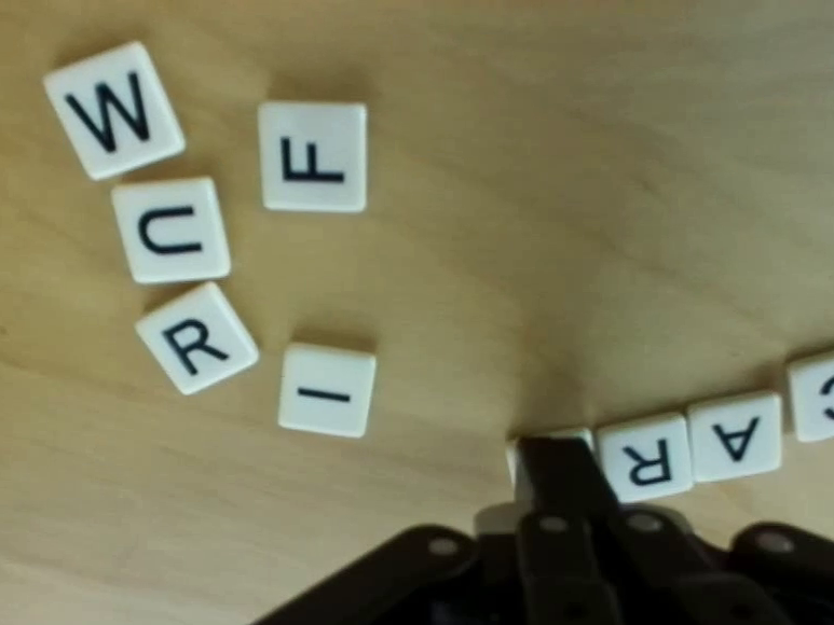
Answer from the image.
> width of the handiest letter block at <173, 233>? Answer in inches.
0.8 inches.
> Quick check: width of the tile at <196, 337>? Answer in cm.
1.9 centimetres.
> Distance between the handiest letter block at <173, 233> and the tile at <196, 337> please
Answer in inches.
0.9 inches.
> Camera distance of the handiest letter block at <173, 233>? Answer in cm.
14.8 centimetres.
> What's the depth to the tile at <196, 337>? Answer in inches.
6.3 inches.
